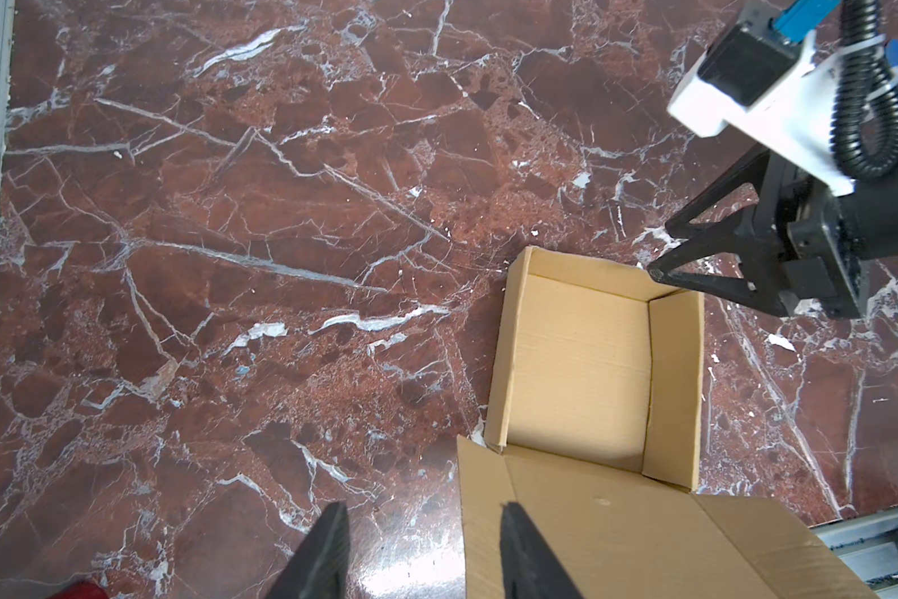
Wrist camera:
- Relative to where the hand is now, is the box at pixel x=591, y=368 left or right?
1) left
2) right
- 2) right
- Still short of the box at pixel x=591, y=368 after the jaws advance 12cm straight ahead?
1) Yes
2) No
- 1) Yes
